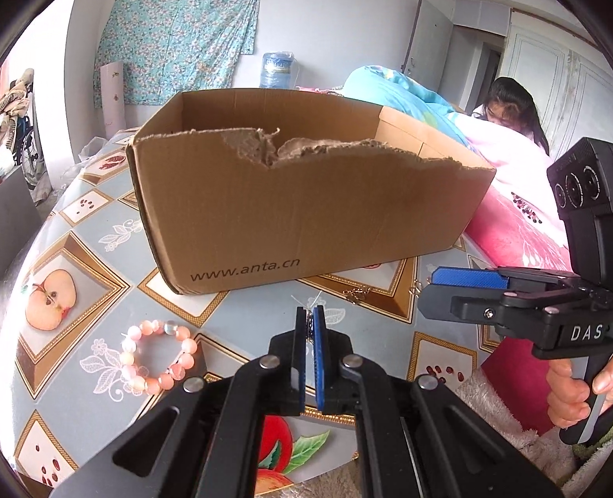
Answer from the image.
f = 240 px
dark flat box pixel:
not found
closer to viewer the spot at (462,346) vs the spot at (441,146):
spot at (462,346)
